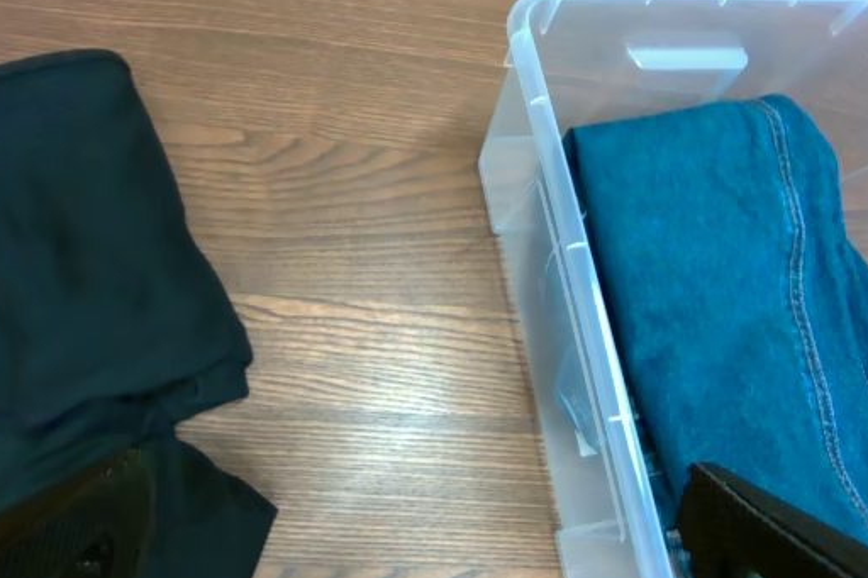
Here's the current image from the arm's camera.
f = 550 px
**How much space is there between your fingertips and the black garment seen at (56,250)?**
approx. 288 mm

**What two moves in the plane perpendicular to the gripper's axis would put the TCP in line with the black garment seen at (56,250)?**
left by 197 mm / down by 42 mm

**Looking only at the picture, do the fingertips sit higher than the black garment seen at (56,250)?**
no

